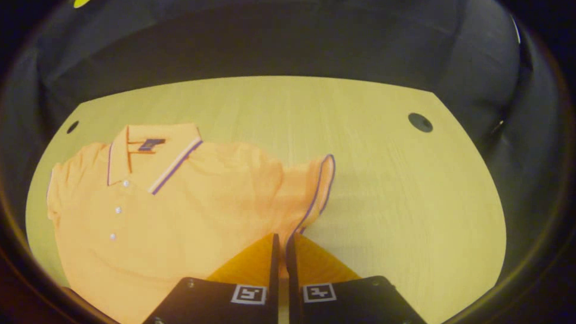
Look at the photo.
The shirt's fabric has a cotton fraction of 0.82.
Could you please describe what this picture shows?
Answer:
A light orange polo shirt with a striped collar lies on a pale wooden table in front of a dark backdrop, with a two-fingered gripper reaching in from the bottom.
how far apart the wooden table at pixel [388, 184] and the striped collar at pixel [156, 155]
In m, please. Roughly is fine. Use a full sentence.
Answer:
A straight line from the wooden table at pixel [388, 184] to the striped collar at pixel [156, 155] would be 0.30 metres long.
whether the striped collar at pixel [156, 155] is farther from the viewer than the orange polo shirt at pixel [180, 213]
Answer:
yes
From where this photo was taken, how far away is the surface at [413, 72] (m)? Roughly is fine. Use a full sentence.
Answer:
Seen from the camera, the surface at [413, 72] lies at a depth of 0.32 metres.
If I'm looking through this camera, how far away is the wooden table at pixel [388, 184] (m)? Roughly is fine. Use a full sentence.
Answer:
The wooden table at pixel [388, 184] has a depth from the camera of 0.20 metres.
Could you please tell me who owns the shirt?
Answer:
Sorry, the photo can't tell me that.
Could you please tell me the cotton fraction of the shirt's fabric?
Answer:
0.82
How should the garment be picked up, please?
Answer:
Pinch the fabric gently and lift slowly.
